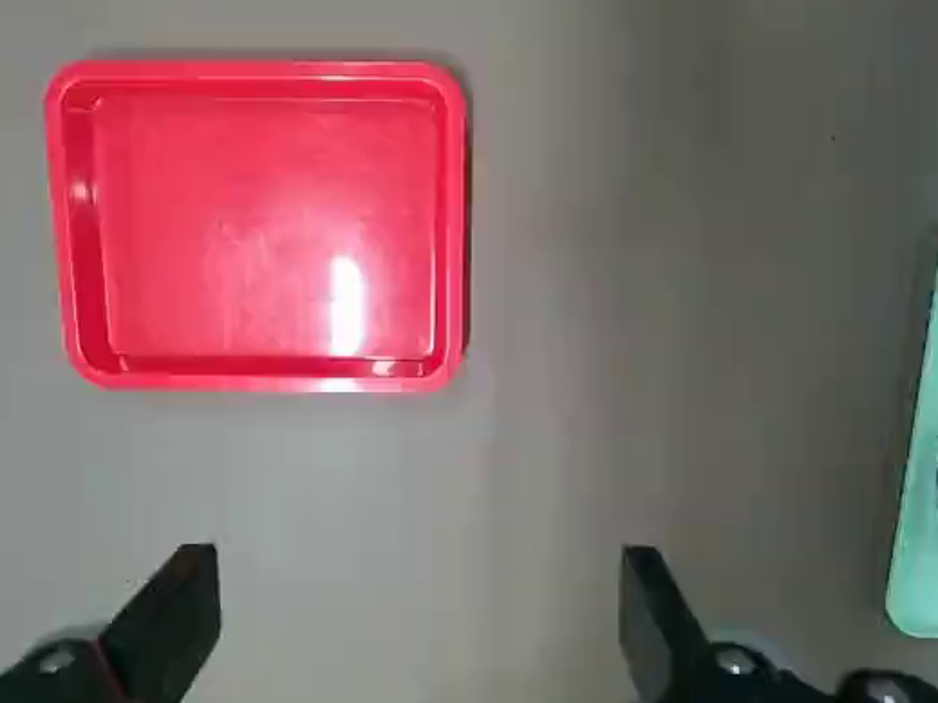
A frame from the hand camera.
Does the red tray near x=261, y=234 span less than 0.5 meters in width? (Y/N)
Y.

Does the red tray near x=261, y=234 have to shift right or left so it's in the horizontal middle of the photo?
Right.

